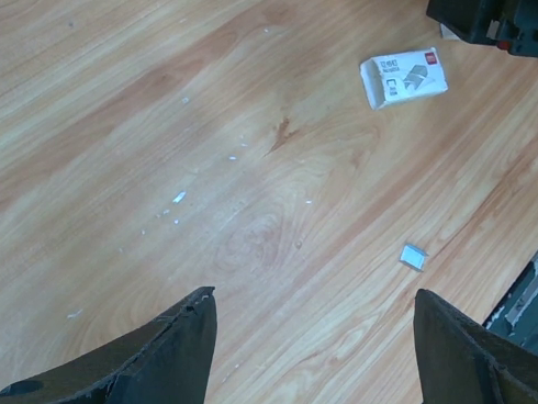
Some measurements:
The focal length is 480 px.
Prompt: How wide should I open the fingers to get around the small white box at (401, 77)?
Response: The small white box at (401, 77): about 31 millimetres.

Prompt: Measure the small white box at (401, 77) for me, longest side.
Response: 55 millimetres.

